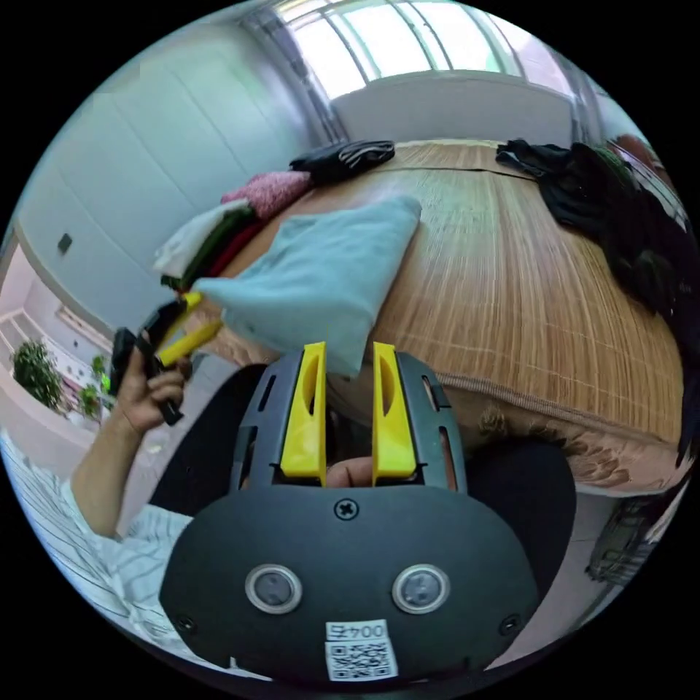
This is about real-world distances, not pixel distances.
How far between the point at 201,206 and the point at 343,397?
1613 mm

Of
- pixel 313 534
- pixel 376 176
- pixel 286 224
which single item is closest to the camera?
pixel 313 534

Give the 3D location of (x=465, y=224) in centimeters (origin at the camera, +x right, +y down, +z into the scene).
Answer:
(20.9, -23.6, 28.6)

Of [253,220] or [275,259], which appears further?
[253,220]

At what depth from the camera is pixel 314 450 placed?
0.210ft

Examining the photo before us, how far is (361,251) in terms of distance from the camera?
0.25 meters

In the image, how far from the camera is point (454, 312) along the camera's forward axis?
0.702 feet

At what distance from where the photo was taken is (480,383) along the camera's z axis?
16.3 cm

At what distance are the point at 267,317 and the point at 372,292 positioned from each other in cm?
12.4

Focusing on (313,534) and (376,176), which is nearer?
(313,534)

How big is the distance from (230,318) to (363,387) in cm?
21.6

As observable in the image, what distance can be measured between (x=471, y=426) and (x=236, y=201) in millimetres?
843

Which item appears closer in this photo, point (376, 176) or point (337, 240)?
point (337, 240)

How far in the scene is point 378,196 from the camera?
0.44 metres

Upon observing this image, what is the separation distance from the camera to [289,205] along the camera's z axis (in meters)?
0.68

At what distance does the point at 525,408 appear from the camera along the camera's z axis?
145 mm

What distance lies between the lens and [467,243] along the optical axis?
26.2 cm

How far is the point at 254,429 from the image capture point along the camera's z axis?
7.1 centimetres

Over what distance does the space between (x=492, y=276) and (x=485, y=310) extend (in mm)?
65

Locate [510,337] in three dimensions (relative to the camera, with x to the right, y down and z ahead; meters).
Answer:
(0.171, -0.019, 0.176)

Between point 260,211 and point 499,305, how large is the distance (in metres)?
0.80

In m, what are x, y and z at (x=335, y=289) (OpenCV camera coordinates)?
(-0.016, -0.074, 0.220)

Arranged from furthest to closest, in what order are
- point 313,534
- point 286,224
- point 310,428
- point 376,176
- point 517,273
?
point 376,176 > point 286,224 > point 517,273 > point 310,428 > point 313,534
